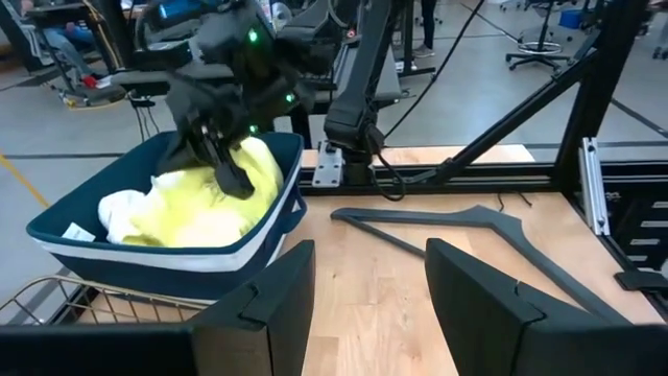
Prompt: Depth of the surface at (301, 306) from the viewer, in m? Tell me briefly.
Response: The surface at (301, 306) appears at a camera distance of 0.083 metres.

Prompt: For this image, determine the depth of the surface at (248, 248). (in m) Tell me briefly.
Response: The depth of the surface at (248, 248) is 0.361 metres.

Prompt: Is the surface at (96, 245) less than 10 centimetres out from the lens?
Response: No

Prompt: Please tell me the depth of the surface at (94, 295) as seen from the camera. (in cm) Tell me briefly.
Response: Seen from the camera, the surface at (94, 295) lies at a depth of 46.1 centimetres.

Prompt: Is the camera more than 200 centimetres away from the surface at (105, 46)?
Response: Yes

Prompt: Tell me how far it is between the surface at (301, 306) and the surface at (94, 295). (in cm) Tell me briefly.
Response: The 3D distance between the surface at (301, 306) and the surface at (94, 295) comes to 51.2 centimetres.

